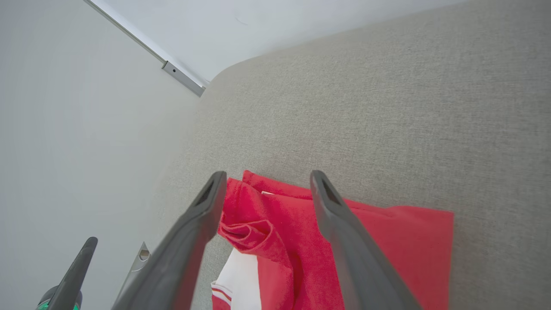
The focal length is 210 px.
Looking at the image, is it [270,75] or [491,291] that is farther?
[270,75]

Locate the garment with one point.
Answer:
(387, 241)

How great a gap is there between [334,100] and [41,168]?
952mm

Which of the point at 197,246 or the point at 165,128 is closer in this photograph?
the point at 197,246

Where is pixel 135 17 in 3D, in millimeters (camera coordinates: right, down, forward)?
(-510, -501, 753)

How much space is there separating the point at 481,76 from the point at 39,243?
117.5cm

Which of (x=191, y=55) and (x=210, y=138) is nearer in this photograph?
(x=210, y=138)

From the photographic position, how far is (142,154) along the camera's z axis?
0.874 meters

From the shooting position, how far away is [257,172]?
27.8 centimetres

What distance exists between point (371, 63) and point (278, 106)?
0.131m

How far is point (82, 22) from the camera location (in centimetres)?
69.3

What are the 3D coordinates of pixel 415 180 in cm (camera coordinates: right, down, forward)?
(11.2, 2.0, 16.7)

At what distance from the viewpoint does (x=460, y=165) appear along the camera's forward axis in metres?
0.153

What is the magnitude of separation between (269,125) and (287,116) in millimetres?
31

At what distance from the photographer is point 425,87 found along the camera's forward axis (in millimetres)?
196

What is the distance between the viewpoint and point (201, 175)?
0.369m

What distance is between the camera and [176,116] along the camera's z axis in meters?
0.950

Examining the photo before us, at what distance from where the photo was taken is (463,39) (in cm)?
19.8
